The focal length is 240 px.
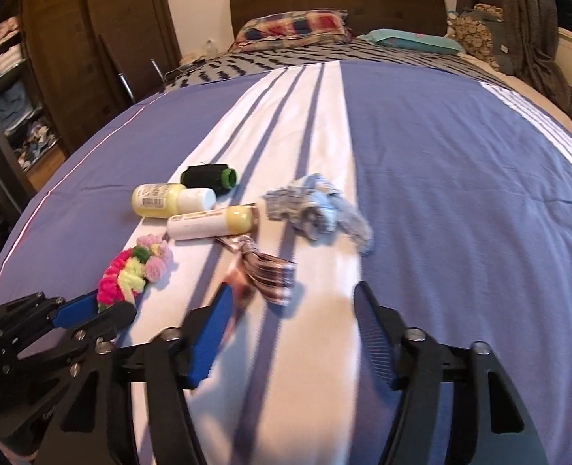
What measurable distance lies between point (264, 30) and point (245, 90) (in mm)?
965

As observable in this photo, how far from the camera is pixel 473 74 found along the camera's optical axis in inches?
22.16

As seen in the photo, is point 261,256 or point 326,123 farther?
point 326,123

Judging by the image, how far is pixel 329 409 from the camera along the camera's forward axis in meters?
0.089

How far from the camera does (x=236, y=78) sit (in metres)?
0.595

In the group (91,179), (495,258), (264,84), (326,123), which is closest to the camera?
(495,258)

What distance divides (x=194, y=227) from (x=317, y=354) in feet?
0.402

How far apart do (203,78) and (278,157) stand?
2.626 feet

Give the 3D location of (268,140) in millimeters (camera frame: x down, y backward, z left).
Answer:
(-108, -273, 21)

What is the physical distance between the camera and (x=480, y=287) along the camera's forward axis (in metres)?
0.110

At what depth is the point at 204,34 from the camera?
4.418 feet

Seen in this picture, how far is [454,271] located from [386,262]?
4.6cm

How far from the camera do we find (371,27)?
1.077 meters

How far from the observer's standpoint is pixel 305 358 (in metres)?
0.109

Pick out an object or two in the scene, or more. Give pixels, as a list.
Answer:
- headboard (330,2)
- open wardrobe (10,98)

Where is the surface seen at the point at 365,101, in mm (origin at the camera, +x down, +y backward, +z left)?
(-202, -322, -123)

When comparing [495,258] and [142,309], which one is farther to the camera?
[142,309]

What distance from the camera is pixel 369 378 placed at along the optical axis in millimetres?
96
